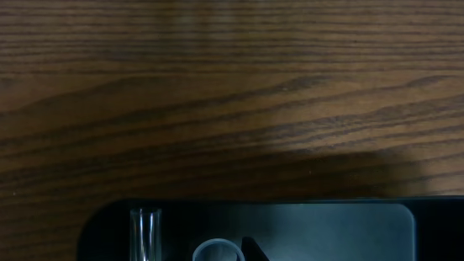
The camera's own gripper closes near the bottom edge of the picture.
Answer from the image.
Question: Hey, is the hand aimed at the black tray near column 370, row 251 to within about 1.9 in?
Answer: No

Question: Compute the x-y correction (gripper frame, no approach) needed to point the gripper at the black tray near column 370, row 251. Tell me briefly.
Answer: Go 3 in right and 2 in down.

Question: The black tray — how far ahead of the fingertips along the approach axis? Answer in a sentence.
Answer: In the pointing direction, the distance still to close between the jaws and the black tray is 2 in.

